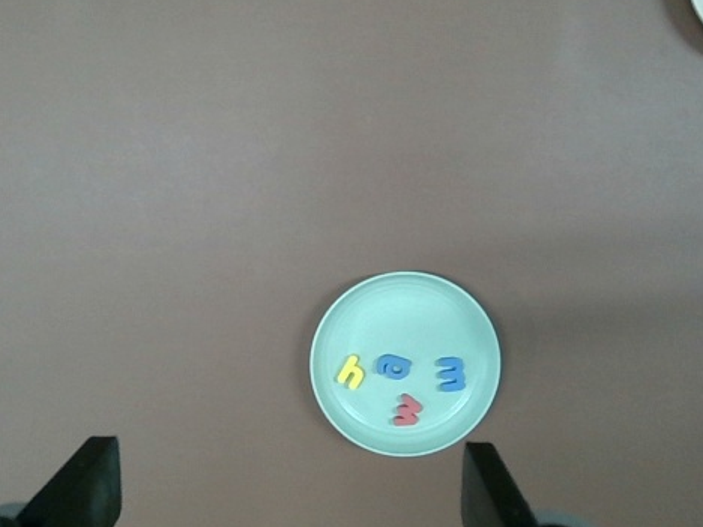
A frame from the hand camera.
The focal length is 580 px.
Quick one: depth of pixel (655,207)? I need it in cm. about 62.8 centimeters
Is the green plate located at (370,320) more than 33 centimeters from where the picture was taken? yes
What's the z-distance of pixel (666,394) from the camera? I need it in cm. about 65.0 centimeters
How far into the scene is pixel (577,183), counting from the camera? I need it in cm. about 62.4 centimeters
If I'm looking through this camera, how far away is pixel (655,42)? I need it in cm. about 61.0 centimeters
